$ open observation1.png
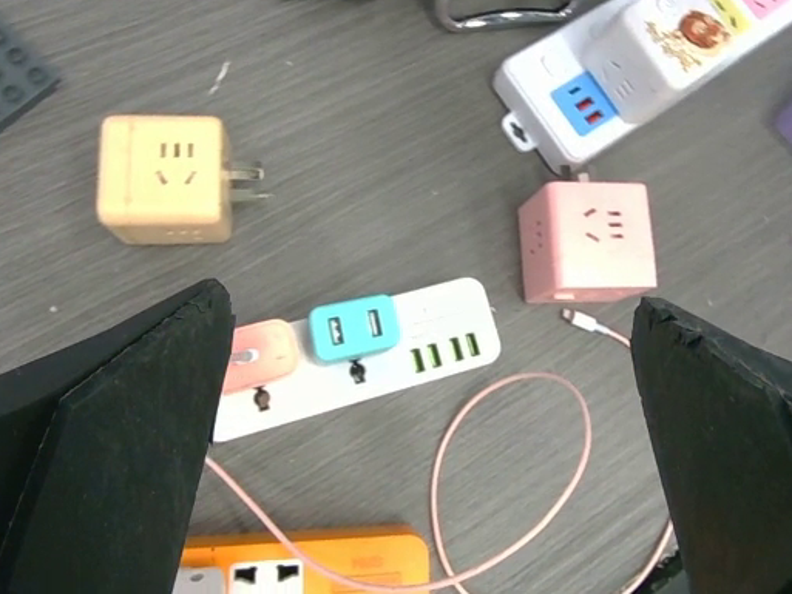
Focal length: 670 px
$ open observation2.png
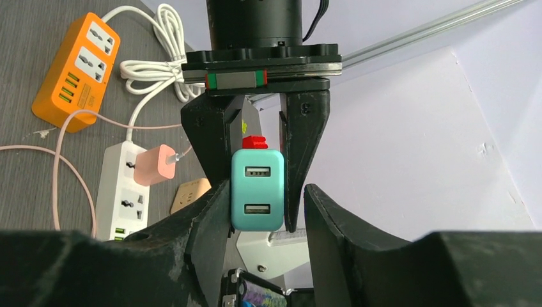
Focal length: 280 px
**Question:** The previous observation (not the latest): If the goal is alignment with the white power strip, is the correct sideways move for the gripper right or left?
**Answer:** right

